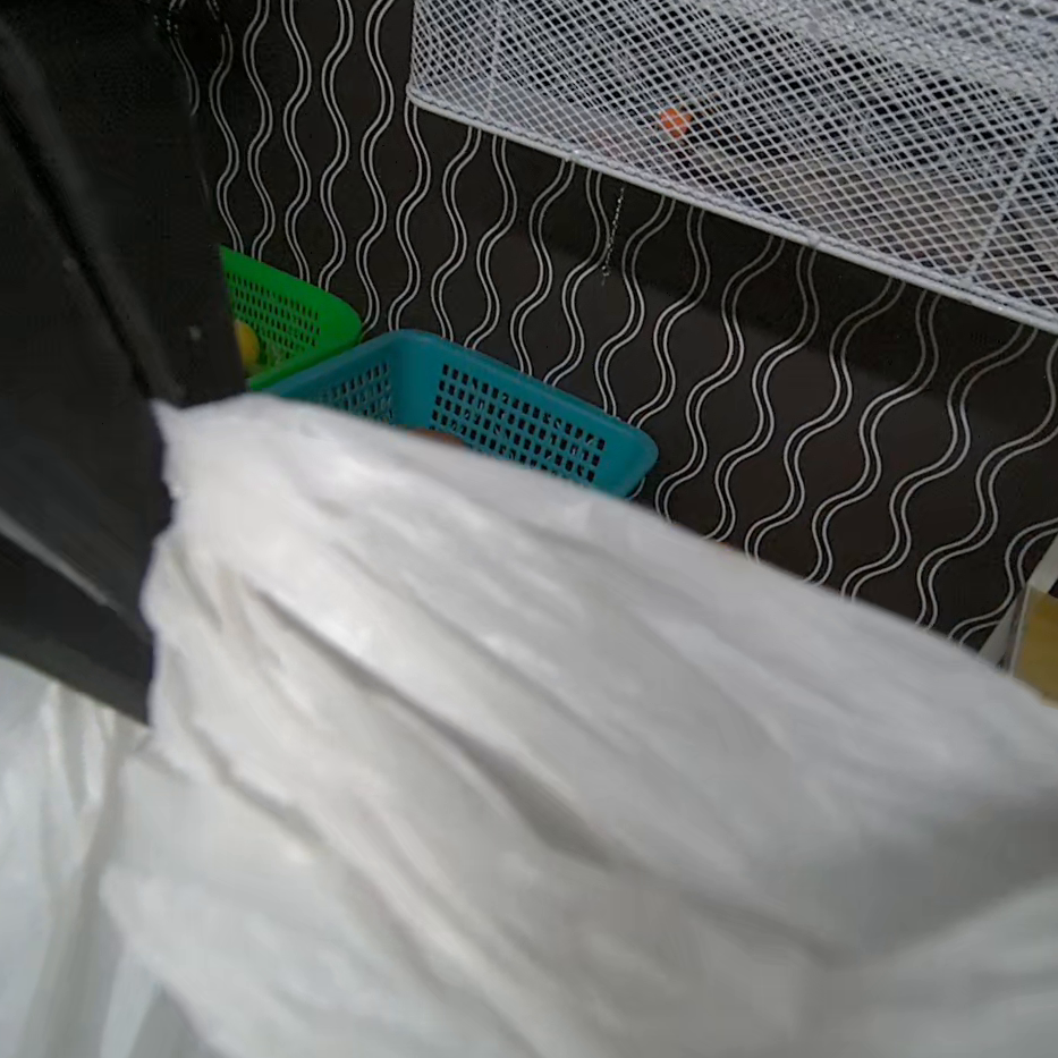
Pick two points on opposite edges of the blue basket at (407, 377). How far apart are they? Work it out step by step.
Real size ≈ 27.4 cm
Opposite edges: (331, 358), (657, 454)
Apparent size = sqrt((657 - 331)^2 + (454 - 358)^2) = 340 px
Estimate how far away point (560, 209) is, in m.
0.584
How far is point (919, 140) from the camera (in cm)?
33.4
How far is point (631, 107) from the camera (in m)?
0.394
